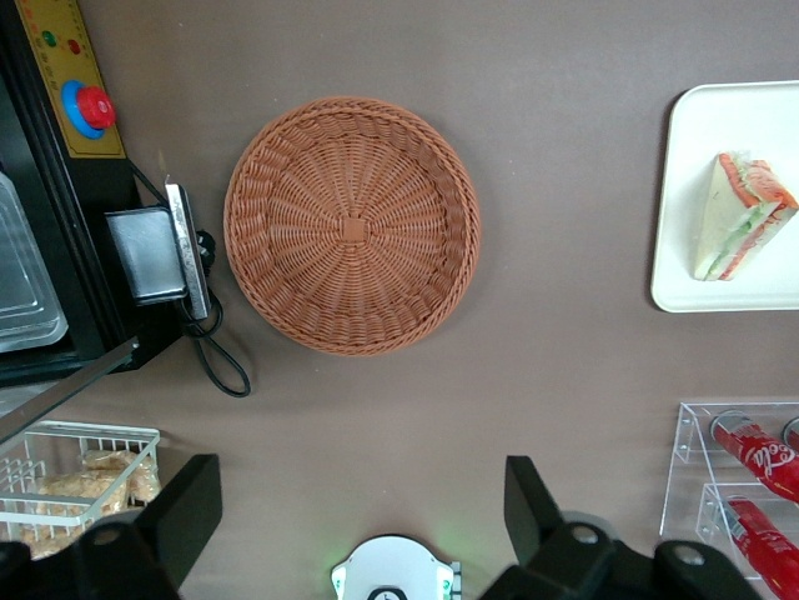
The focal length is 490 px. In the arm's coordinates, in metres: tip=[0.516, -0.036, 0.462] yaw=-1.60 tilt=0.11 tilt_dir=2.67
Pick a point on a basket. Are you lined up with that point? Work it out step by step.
Basket: pixel (353, 219)
Where the gripper would land: (407, 253)
Gap right in the picture ≈ -0.064 m
Gap up in the picture ≈ 0.042 m
Picture right, in the arm's axes = (cos(yaw), sin(yaw)) = (cos(-1.60), sin(-1.60)) = (-0.029, -1.000)
Picture up, in the arm's axes = (-sin(yaw), cos(yaw)) = (1.000, -0.029)
Move = gap right * picture right + gap up * picture up = -0.064 * (-0.029, -1.000) + 0.042 * (1.000, -0.029) = (0.044, 0.063) m
New position = tip + move = (0.516, -0.036) + (0.044, 0.063) = (0.560, 0.027) m
Length of the move = sqrt(0.044^2 + 0.063^2) = 0.077 m
Lined up (within 0.02 m)? 0.077 >= 0.02, so no
